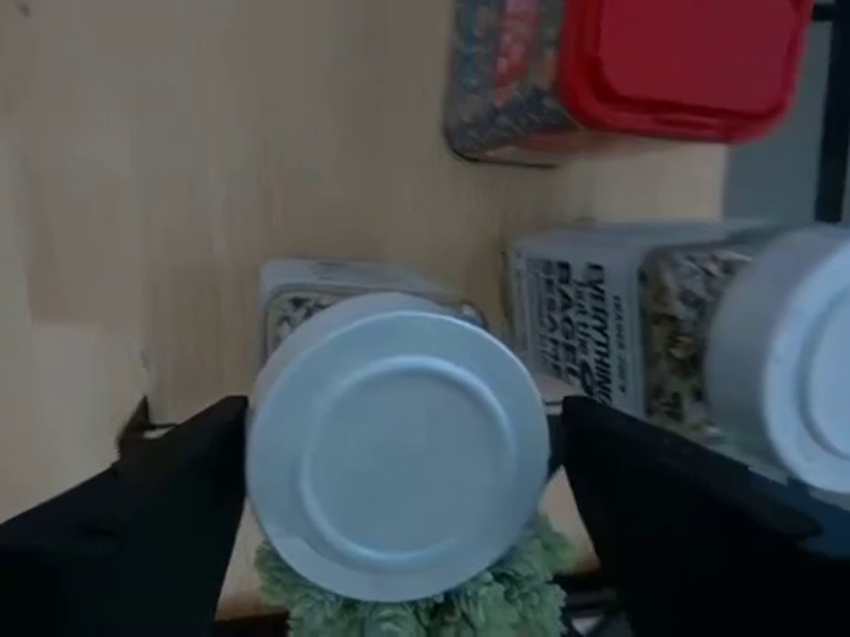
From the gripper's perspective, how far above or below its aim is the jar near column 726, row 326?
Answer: Up: 2.1 cm
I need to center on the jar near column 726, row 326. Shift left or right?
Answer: Right
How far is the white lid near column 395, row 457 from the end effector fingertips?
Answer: Roughly 2.3 cm
